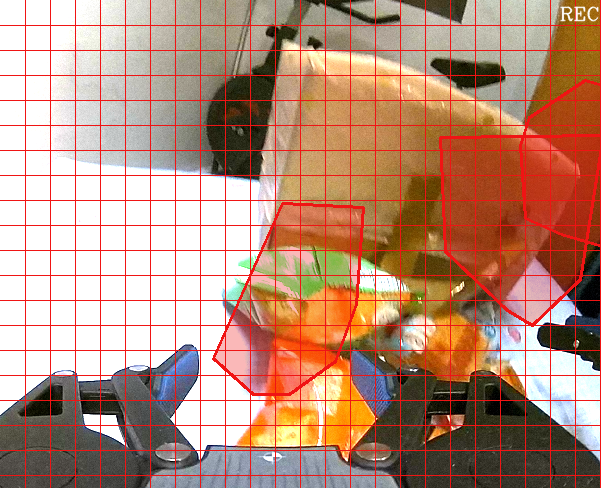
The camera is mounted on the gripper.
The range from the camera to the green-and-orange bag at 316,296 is 7.4 in.
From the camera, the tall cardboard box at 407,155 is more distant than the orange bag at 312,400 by 1.7 in.
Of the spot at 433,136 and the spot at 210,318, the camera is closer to the spot at 433,136.
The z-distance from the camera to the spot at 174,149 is 51.9 in.
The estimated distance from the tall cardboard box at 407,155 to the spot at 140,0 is 44.5 in.
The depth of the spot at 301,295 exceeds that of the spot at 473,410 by 4.5 in.
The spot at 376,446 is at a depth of 2.4 in.
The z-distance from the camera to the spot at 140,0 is 32.6 in.
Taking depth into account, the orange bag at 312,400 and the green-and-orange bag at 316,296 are 2.4 in apart.
